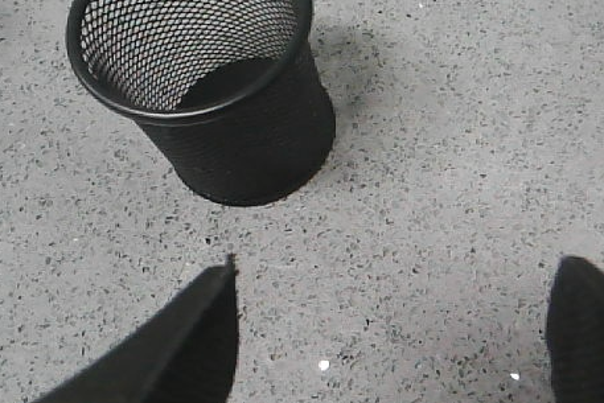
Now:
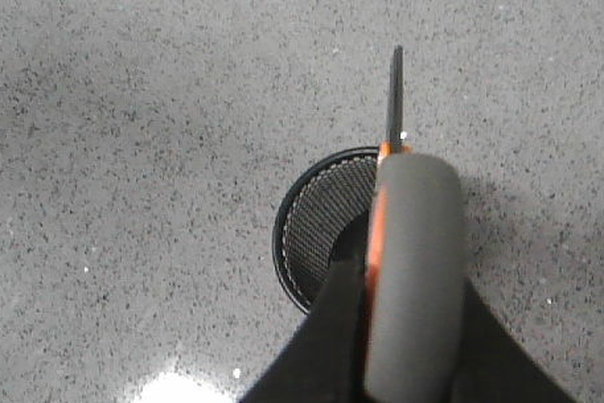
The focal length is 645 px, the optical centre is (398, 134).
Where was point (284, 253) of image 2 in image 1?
[84, 44]
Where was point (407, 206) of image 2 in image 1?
moved
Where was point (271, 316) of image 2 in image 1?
[96, 190]
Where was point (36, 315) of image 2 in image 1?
out of view
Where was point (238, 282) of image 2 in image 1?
[54, 155]
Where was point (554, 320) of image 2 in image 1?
[443, 165]
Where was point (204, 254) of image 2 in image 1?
[11, 127]
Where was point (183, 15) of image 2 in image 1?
out of view
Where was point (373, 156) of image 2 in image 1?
out of view
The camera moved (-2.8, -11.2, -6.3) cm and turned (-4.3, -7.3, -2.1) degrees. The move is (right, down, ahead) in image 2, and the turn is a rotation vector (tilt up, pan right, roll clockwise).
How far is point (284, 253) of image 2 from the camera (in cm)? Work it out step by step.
In image 1: (84, 44)
Lens distortion: small
Corrected for the turn = (84, 44) rotated by (4.3, 7.3, 2.1) degrees = (181, -10)
Parallax in y = -10 - 253 = -263 px
Pixels from centre = -10 - 134 = -144 px
Depth = (focal length × move down - pixels from centre × move ahead) / parallax = (645 × (-11.2) - (-144) × (-6.3)) / (-263) = (-7224 - 907.2) / (-263) = -8131.2 / (-263) = 30.9 cm
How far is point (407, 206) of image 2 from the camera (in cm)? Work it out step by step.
In image 1: it moved, so can't triangulate
Estimated depth ≈ 8.1 cm
